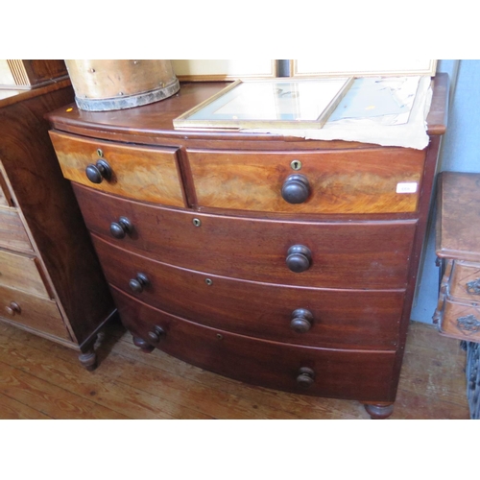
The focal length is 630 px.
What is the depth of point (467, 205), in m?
1.576
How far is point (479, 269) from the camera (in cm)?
146.4
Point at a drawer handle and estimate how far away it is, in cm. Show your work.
Pixel: (296, 189)
Edge pixels: (288, 202), (303, 175)
Size in the image = sqrt((303 - 288)^2 + (202 - 175)^2) = 31 px
Real size: about 6.6 cm
Depth = focal length * real size / size in the image = 630 * 6.6 / 31 = 134.1 cm
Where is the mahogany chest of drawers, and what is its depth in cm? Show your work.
Pixel: (255, 243)
Edge pixels: (57, 154), (408, 309)
Size in the image = sqrt((408 - 57)^2 + (309 - 154)^2) = 384 px
Real size: about 93.4 cm
Depth = focal length * real size / size in the image = 630 * 93.4 / 384 = 153.2 cm
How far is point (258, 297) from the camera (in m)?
1.599
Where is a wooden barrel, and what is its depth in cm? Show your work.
Pixel: (120, 83)
Edge pixels: (72, 84), (178, 81)
Size in the image = sqrt((178 - 72)^2 + (84 - 81)^2) = 106 px
Real size: about 26.8 cm
Depth = focal length * real size / size in the image = 630 * 26.8 / 106 = 159.3 cm
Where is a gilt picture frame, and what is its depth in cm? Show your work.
Pixel: (269, 105)
Edge pixels: (173, 122), (348, 89)
Size in the image = sqrt((348 - 173)^2 + (122 - 89)^2) = 178 px
Real size: about 41.4 cm
Depth = focal length * real size / size in the image = 630 * 41.4 / 178 = 146.5 cm
